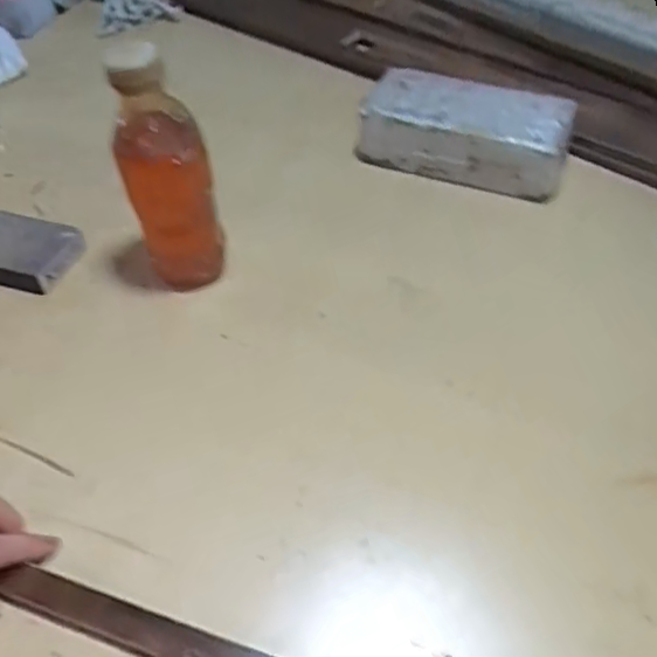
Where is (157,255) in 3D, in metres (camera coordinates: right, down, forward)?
(-0.150, -0.064, 0.575)

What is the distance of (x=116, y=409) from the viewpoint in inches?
20.20

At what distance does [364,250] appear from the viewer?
1.969 feet

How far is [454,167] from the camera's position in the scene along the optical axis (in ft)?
2.138

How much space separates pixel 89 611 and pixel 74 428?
0.150 meters

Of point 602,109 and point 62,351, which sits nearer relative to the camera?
point 62,351

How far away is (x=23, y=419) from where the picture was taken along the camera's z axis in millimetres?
505

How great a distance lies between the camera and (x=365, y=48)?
0.836 metres

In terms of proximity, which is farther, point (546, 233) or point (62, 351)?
point (546, 233)

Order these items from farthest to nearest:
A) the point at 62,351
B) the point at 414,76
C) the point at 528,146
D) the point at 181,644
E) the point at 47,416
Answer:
the point at 414,76, the point at 528,146, the point at 62,351, the point at 47,416, the point at 181,644

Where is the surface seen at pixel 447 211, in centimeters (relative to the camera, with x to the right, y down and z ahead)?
(11.5, -11.4, 63.8)

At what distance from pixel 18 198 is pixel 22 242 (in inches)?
4.61

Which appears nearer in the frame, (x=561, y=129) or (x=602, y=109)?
(x=561, y=129)

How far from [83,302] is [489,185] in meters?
0.403

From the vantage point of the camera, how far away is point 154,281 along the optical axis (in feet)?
1.964

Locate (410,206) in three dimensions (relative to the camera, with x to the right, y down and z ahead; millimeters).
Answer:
(80, -118, 637)

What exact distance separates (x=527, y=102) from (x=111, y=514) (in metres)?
0.540

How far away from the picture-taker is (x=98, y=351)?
56.4cm

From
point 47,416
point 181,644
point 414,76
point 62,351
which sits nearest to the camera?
point 181,644

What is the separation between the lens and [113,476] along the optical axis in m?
0.474

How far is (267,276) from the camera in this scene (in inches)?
22.46

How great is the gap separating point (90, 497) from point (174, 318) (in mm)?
171

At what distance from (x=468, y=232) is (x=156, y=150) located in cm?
29.6
